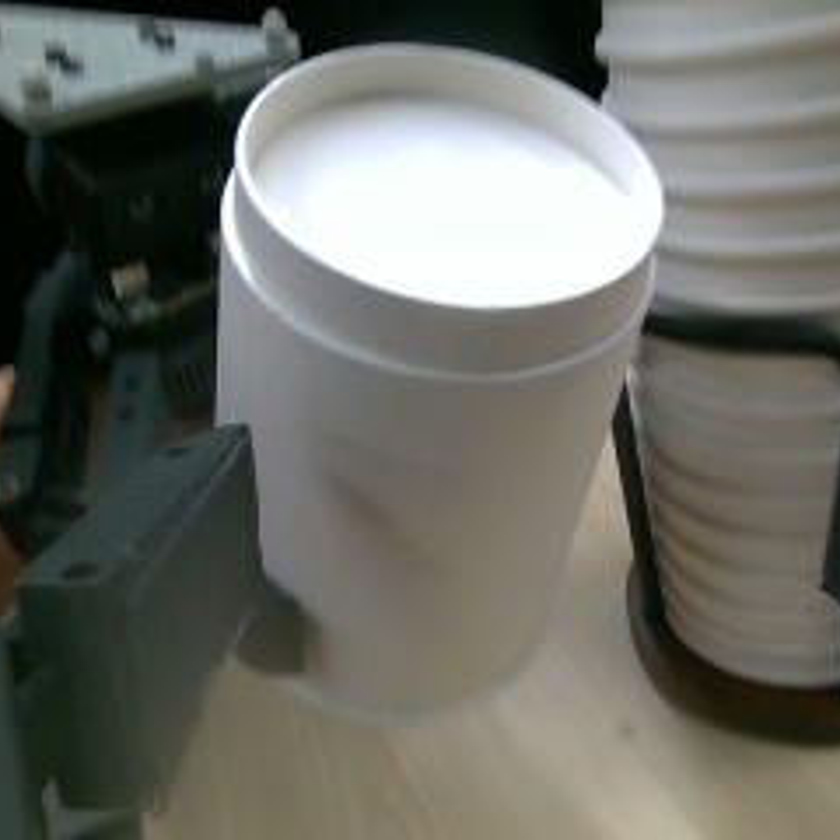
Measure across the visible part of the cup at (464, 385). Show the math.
Physical size ≈ 6.3 cm
Edge pixels: (223, 357), (615, 403)
Apparent size = √((615 − 223)² + (403 − 357)²) = 395 px
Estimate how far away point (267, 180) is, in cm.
11.0
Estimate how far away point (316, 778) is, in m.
0.254
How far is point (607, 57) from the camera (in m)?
0.170
